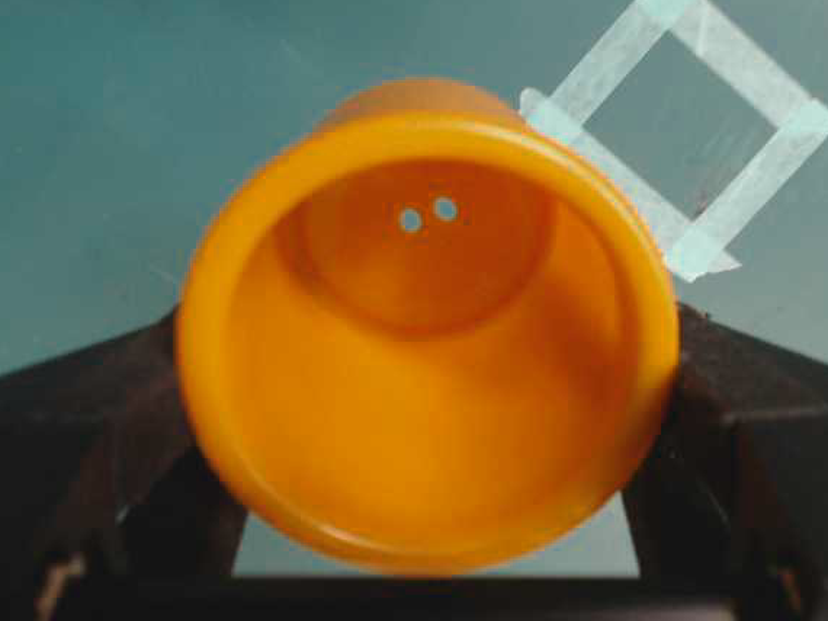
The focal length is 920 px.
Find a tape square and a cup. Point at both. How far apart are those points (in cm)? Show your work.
Tape square: pixel (699, 127), depth ≈ 24.9 cm
Cup: pixel (430, 361), depth ≈ 15.6 cm
Offset in the image plane ≈ 9.0 cm
Depth offset = 24.9 - 15.6 = 9.3 cm
Total distance = √(offset in the image plane² + depth offset²) = √(9.0² + 9.3²) = 12.9 cm
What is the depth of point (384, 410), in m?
0.144
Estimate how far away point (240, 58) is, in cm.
23.8
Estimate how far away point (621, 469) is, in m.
0.116
